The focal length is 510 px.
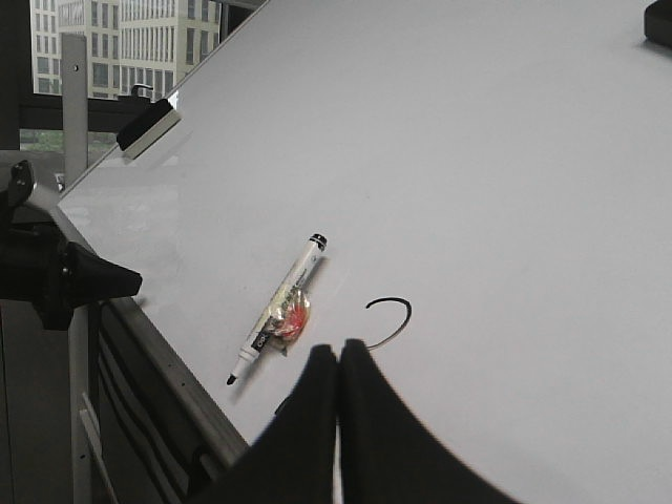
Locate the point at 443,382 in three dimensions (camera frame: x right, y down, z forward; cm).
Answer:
(6.3, 8.6, 31.2)

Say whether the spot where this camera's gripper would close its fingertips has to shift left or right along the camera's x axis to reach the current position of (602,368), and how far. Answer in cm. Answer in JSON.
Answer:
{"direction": "right", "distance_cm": 13.6}

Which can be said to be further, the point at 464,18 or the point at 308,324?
the point at 464,18

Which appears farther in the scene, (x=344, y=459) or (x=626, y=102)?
(x=626, y=102)

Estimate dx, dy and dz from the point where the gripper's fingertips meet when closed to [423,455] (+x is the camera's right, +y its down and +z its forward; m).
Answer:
(0.011, -0.003, -0.047)

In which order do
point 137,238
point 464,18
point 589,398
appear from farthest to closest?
1. point 137,238
2. point 464,18
3. point 589,398

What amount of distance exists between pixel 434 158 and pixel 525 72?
0.113 m

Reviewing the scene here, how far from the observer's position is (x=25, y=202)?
412 millimetres

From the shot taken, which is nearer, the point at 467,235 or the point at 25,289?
the point at 467,235

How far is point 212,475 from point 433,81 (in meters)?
0.416

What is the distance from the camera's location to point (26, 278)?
0.428 metres

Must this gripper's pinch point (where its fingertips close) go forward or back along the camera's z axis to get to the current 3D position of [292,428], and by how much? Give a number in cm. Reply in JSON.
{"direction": "back", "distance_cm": 4.0}

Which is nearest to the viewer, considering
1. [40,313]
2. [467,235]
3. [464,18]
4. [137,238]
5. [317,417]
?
[317,417]

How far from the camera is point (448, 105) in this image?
493 millimetres

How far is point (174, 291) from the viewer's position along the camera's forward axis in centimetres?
54.5

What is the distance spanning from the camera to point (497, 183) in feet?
1.298

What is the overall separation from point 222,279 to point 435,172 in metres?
0.232

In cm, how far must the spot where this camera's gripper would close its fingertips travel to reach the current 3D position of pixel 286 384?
27.5

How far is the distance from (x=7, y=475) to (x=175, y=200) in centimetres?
90.3

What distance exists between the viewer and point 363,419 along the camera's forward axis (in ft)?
0.263

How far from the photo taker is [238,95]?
2.604ft

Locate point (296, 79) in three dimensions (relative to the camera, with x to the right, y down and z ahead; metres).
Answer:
(-0.061, -0.225, 0.717)

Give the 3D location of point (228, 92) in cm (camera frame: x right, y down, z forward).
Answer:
(-17.8, -23.6, 82.3)

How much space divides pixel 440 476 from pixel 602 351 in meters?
0.247

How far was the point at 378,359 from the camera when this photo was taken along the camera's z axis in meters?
0.349

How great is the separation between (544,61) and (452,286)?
0.796 ft

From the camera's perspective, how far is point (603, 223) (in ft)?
1.067
